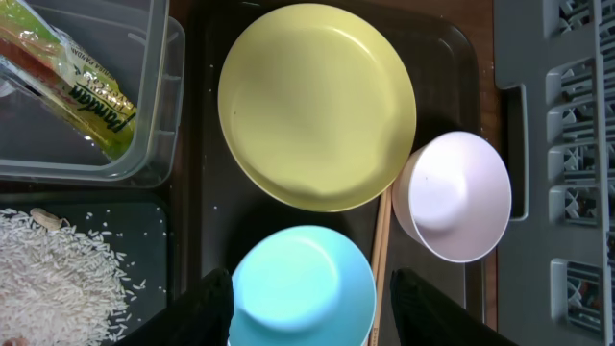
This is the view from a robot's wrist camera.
Prompt: Compared with the jaws, is the rice near (62, 292) on the left or the right?
Response: left

Prompt: How far do the arm's fingertips sit from the light blue bowl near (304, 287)?
Response: 19.5 cm

Prompt: Work out how much the end effector should move sideways and vertically to point at the yellow plate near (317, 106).
Response: 0.7 cm right, then 0.0 cm up

Prompt: How much more must the gripper move forward for its fingers to be level with the yellow plate?
Response: 21.9 cm

Prompt: how much further does the gripper need to advance to be level with the rice near (62, 292)
Response: 8.7 cm

